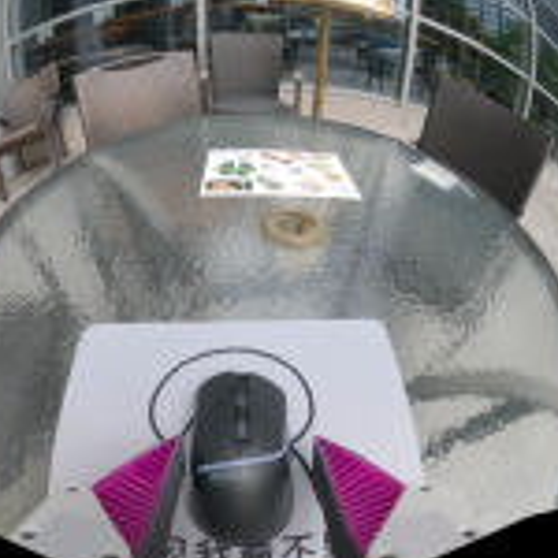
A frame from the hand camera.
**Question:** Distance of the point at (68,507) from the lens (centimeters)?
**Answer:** 6.8 cm.

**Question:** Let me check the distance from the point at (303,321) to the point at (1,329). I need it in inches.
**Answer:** Roughly 11.9 in.

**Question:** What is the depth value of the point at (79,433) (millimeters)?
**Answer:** Approximately 184 mm.

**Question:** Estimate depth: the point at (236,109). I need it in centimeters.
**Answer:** Estimated at 182.3 cm.

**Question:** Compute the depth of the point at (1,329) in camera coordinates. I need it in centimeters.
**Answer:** Close to 23.7 cm.

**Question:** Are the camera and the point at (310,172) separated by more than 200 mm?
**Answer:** yes

